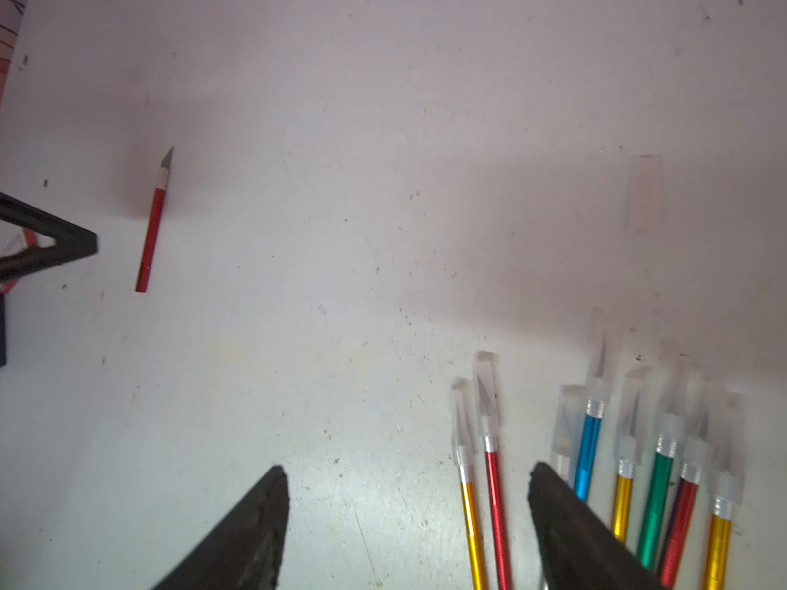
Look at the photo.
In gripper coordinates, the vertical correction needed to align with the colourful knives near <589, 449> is 67 mm down.
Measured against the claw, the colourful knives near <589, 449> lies right.
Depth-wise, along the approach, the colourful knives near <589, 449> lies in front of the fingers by 67 mm.
